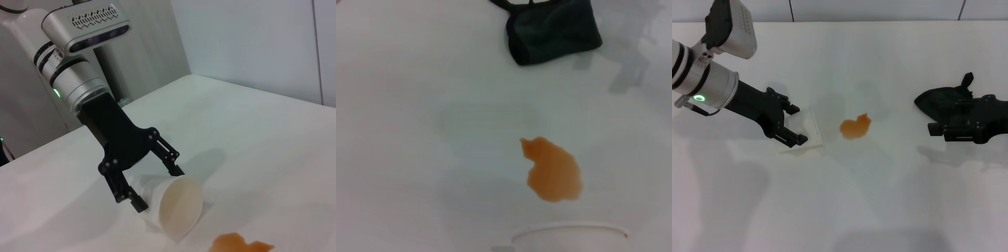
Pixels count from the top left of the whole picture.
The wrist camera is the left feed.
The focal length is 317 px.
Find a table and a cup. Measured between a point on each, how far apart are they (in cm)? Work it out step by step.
Table: pixel (252, 137), depth ≈ 54.2 cm
Cup: pixel (176, 207), depth ≈ 38.4 cm
Difference across the image ≈ 15.5 cm
Depth difference = 54.2 - 38.4 = 15.8 cm
Distance = √(difference across the image² + depth difference²) = √(15.5² + 15.8²) = 22.1 cm
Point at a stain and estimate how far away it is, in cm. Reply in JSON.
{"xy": [241, 243], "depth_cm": 36.3}
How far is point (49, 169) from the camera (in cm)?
64.9
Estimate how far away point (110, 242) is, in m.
0.423
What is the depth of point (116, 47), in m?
1.950
